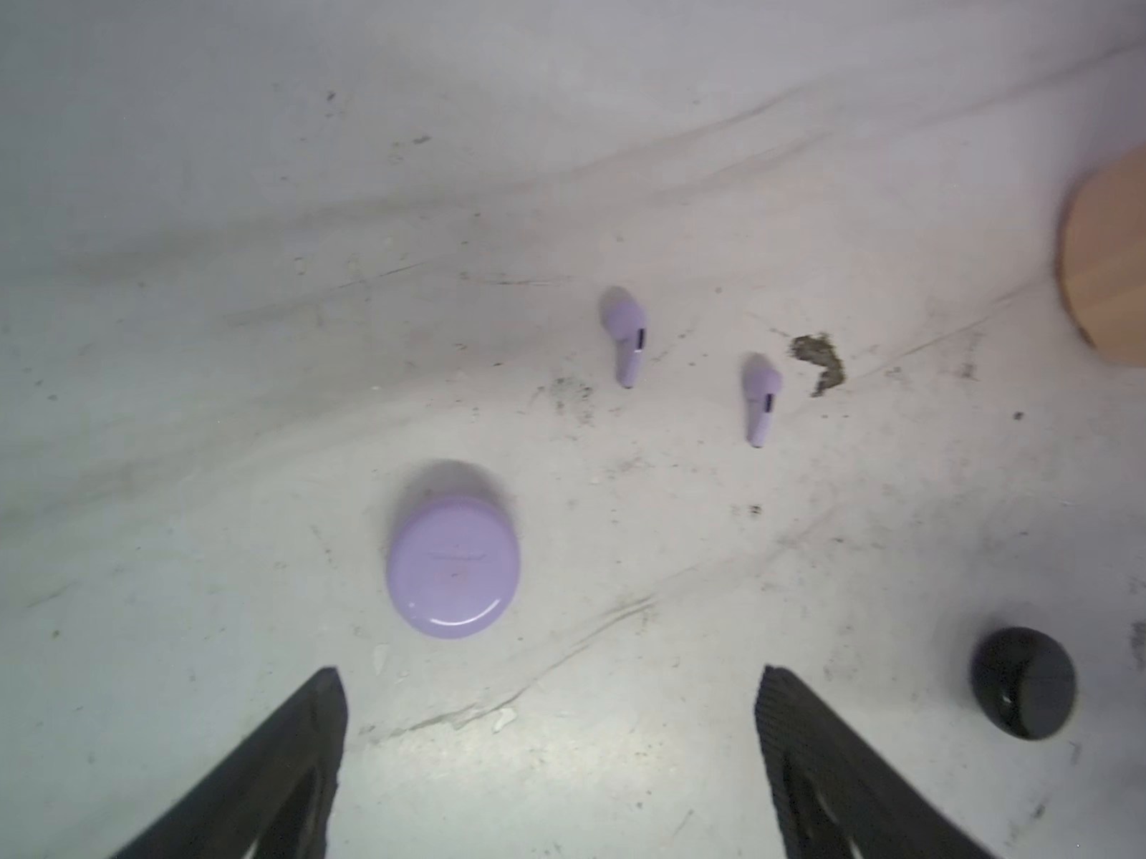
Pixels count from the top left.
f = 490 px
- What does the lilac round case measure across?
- 4.7 cm
